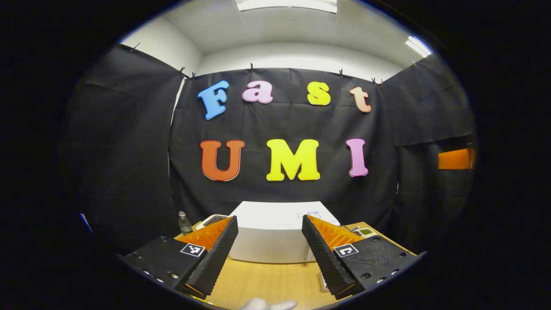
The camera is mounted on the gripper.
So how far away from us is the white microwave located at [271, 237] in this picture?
about 0.360 meters

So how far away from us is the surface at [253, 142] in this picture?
about 0.859 meters

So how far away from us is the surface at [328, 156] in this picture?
about 0.850 meters

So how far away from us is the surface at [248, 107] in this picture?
about 0.879 meters

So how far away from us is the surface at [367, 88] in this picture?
about 0.843 meters

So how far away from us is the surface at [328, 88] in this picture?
about 0.900 meters

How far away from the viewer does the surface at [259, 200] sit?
about 0.814 meters

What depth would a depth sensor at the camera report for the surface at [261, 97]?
about 0.888 meters

